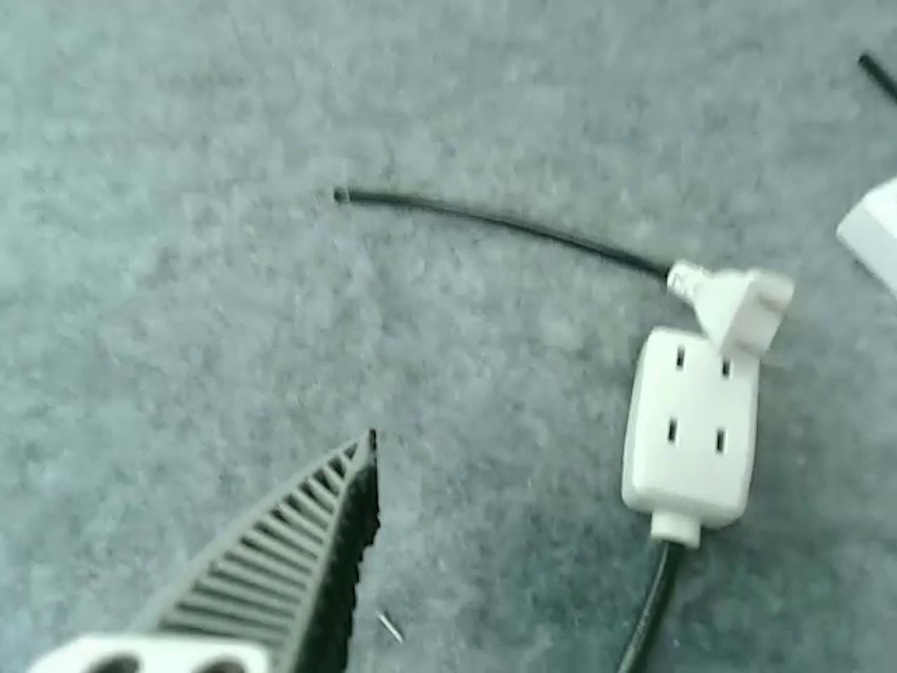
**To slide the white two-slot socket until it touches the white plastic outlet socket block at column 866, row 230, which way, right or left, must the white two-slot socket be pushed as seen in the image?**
Right.

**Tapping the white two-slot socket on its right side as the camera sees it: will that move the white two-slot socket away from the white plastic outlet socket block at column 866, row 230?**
Yes.

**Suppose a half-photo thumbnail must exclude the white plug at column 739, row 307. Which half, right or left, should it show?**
Left.

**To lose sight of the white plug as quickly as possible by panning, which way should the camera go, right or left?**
Left.

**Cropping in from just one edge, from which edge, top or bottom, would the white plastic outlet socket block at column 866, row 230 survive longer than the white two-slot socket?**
Bottom.

